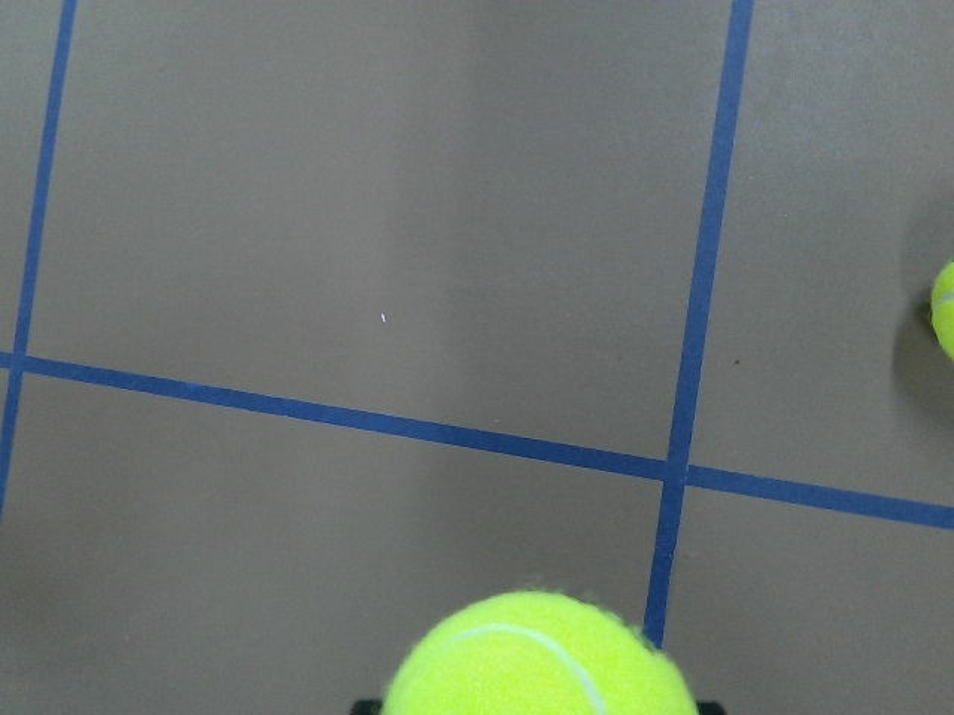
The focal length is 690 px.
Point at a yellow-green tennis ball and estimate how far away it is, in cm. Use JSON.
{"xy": [942, 297], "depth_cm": 28.5}
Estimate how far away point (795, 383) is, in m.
0.326
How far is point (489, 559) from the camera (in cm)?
35.4
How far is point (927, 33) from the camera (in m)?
0.320
